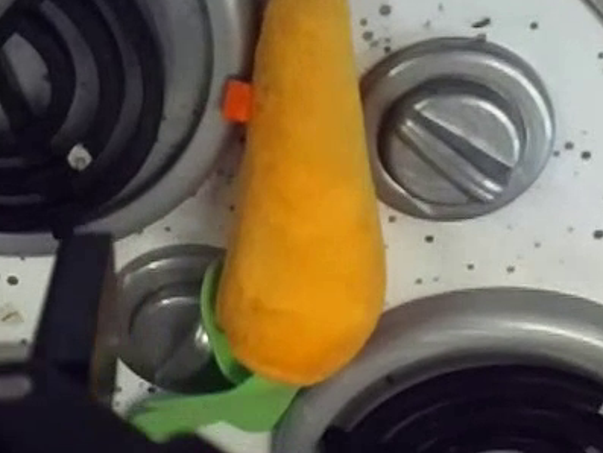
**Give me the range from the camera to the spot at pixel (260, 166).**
24.8 cm

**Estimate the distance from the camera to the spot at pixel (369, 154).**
27.2 cm

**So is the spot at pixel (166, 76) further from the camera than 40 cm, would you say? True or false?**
False

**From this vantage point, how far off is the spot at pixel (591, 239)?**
29.1 cm

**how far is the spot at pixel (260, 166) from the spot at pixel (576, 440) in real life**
12.4 cm

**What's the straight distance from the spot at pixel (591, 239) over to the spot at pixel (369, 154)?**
6.4 cm

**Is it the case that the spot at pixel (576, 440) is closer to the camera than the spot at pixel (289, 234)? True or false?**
False

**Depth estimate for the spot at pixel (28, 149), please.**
28.4 cm

